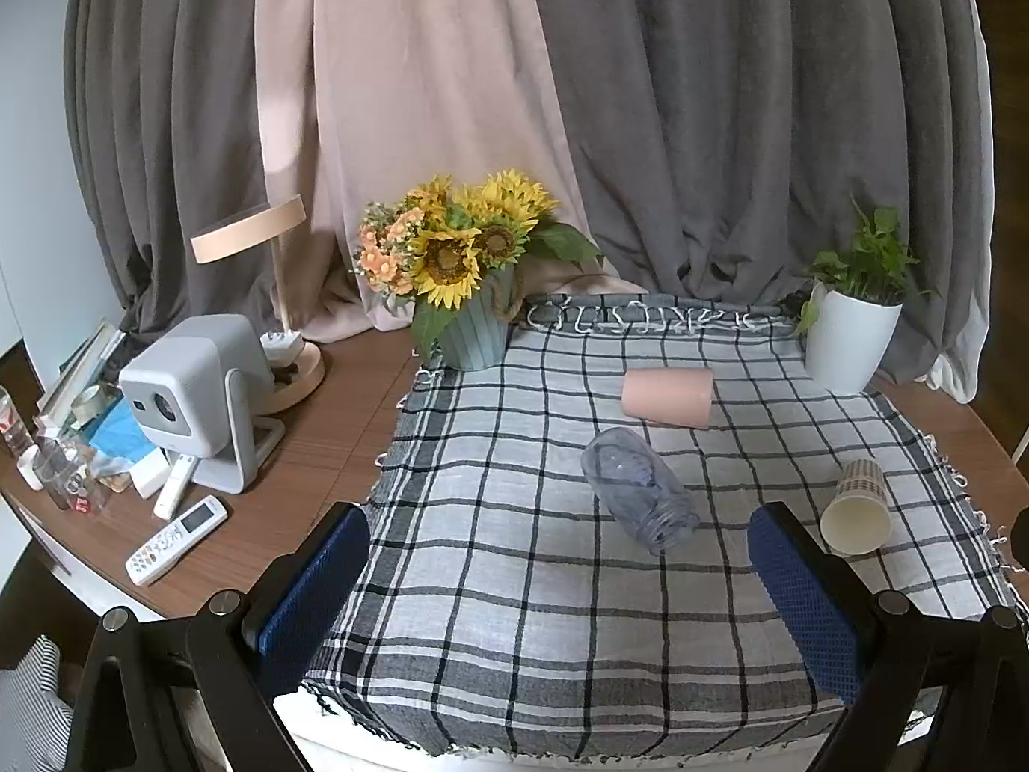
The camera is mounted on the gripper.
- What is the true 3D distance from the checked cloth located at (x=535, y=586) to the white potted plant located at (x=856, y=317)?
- Approximately 506 millimetres.
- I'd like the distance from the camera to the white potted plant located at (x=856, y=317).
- Approximately 509 millimetres.
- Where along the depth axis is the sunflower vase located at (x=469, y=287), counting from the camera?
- Approximately 506 millimetres.
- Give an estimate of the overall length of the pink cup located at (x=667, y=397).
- Approximately 109 millimetres.
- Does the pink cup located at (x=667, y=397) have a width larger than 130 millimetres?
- No.
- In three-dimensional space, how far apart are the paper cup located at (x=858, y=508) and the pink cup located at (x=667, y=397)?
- Approximately 250 millimetres.
